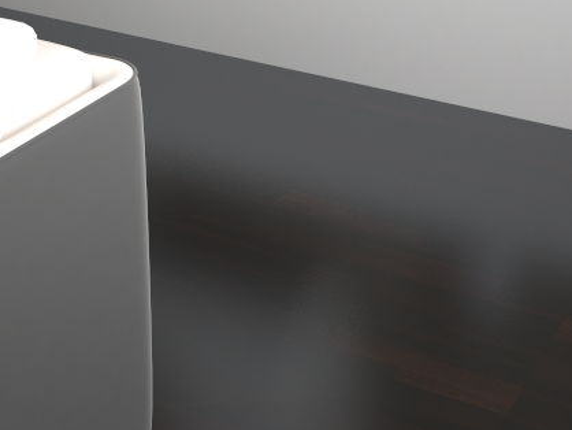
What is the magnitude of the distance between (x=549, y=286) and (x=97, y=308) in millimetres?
1046

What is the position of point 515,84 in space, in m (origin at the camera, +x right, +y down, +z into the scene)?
(0.59, -0.33, 3.07)

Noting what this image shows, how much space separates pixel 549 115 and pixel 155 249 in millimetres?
1099

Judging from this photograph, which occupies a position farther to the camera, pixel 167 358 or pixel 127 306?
pixel 167 358

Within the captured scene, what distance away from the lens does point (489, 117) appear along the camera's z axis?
312cm

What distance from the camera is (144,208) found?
176 centimetres

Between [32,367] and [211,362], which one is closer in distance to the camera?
[32,367]

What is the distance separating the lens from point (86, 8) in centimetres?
370

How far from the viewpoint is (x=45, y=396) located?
5.43 feet

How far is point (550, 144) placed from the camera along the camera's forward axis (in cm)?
297

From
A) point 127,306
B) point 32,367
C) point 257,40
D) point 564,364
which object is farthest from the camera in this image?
point 257,40

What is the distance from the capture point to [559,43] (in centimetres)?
296

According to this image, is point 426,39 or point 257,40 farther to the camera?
point 257,40

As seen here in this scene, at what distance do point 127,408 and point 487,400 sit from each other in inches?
24.7

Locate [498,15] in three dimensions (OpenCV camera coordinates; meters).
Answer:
(0.54, -0.49, 3.01)

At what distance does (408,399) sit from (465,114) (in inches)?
46.2

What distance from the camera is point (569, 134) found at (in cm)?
302

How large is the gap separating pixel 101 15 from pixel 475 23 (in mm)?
1222

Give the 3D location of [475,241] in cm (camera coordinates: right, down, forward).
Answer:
(40, 6, 258)

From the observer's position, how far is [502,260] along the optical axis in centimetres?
251

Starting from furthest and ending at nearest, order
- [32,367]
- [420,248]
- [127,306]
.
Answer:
[420,248] → [127,306] → [32,367]

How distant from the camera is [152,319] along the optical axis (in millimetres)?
2359

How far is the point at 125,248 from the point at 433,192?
46.2 inches
